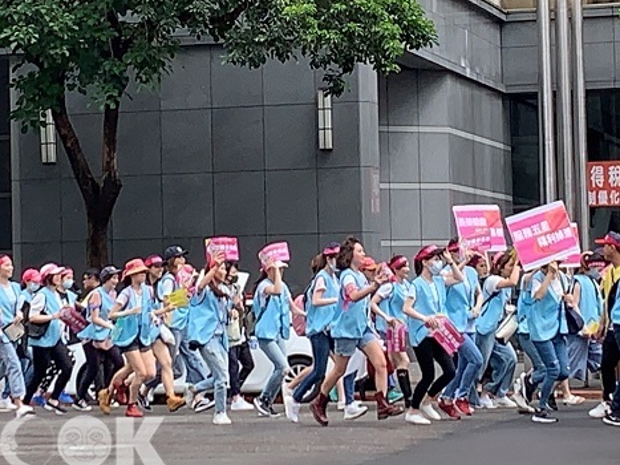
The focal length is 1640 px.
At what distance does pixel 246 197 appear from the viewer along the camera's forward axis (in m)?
25.9

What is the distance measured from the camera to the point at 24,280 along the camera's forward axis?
64.7 ft

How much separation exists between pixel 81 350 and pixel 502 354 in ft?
18.3

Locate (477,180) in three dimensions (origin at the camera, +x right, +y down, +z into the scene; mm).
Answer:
(3155, -989, 30894)

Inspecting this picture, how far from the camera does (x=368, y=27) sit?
860 inches

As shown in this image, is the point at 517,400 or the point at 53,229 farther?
the point at 53,229

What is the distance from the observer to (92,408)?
19.3m

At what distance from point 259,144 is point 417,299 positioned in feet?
34.2

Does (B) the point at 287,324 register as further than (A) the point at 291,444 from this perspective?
Yes

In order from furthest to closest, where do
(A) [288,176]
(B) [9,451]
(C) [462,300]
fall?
1. (A) [288,176]
2. (C) [462,300]
3. (B) [9,451]

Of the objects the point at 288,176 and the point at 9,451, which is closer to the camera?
the point at 9,451

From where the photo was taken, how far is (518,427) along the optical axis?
49.6ft

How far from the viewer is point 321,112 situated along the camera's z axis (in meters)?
25.5

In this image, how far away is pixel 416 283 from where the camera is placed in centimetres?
1596

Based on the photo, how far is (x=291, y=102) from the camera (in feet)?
84.2

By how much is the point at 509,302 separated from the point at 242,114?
9.01 m

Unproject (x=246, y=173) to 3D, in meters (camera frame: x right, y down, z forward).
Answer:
(-1.01, -0.94, 25.95)

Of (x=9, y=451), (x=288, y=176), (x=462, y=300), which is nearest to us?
(x=9, y=451)

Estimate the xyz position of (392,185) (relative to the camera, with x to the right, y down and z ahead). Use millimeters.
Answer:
(1471, -842, 29273)

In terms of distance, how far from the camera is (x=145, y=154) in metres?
26.2

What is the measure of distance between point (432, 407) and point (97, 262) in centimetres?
790

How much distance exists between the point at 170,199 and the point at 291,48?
505 centimetres

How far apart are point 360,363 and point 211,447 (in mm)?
4755
